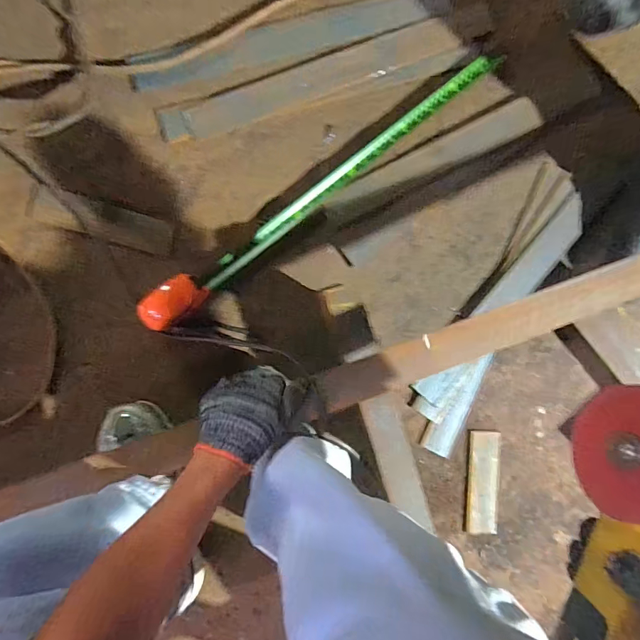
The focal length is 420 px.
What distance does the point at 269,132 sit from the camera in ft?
2.013

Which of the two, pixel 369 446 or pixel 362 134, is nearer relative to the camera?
pixel 369 446

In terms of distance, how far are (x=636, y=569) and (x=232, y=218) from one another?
56.1 cm

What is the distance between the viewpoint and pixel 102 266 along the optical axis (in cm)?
59.0

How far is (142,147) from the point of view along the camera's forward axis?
590mm

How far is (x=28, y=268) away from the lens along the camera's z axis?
565mm

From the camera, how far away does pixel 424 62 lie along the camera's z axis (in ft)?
2.060

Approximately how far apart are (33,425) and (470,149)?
2.426 feet

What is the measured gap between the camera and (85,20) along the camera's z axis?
1.893ft

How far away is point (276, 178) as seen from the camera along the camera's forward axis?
609 millimetres

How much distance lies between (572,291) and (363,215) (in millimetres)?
293

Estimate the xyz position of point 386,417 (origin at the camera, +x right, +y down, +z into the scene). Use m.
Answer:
(0.084, 0.123, 0.537)

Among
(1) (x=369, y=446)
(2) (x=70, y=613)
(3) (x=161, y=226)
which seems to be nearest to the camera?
(2) (x=70, y=613)

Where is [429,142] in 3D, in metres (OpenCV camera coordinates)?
(0.165, -0.268, 0.642)

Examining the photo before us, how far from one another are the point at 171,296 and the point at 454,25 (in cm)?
59.9

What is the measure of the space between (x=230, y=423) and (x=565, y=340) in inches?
21.55

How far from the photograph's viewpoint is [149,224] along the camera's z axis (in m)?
0.598

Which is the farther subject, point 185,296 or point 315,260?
point 315,260

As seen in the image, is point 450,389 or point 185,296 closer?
point 185,296

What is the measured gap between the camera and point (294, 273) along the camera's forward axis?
61.7 cm

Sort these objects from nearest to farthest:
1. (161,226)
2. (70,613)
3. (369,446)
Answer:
(70,613) < (369,446) < (161,226)

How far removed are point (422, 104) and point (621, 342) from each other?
470mm

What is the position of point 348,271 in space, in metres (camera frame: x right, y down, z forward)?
(0.043, -0.073, 0.632)
